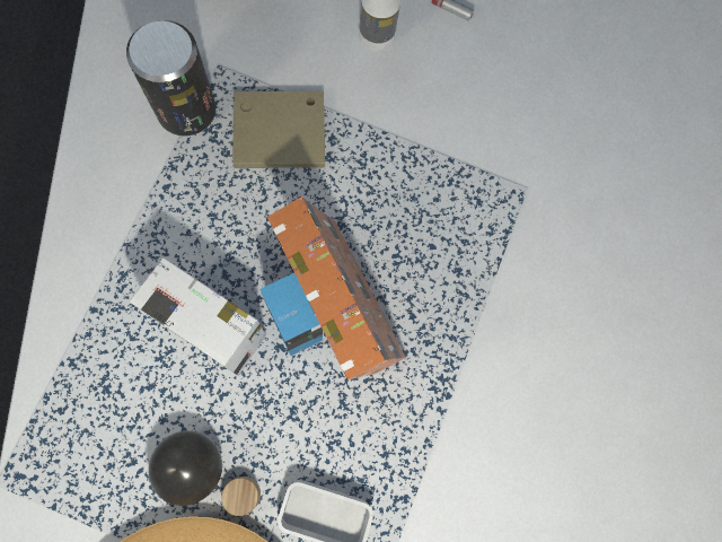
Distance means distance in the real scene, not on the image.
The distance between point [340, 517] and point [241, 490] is 9.9 centimeters.
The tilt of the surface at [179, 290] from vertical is 90°.
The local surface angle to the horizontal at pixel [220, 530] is 45°.
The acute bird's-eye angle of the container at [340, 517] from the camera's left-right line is 17°.
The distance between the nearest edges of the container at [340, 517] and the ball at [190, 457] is 6.3 centimeters.
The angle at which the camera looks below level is 75°.
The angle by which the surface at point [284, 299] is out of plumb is 90°.
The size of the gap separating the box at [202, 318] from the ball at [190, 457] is 6.3 centimeters.
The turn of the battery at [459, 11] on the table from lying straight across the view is 28°.
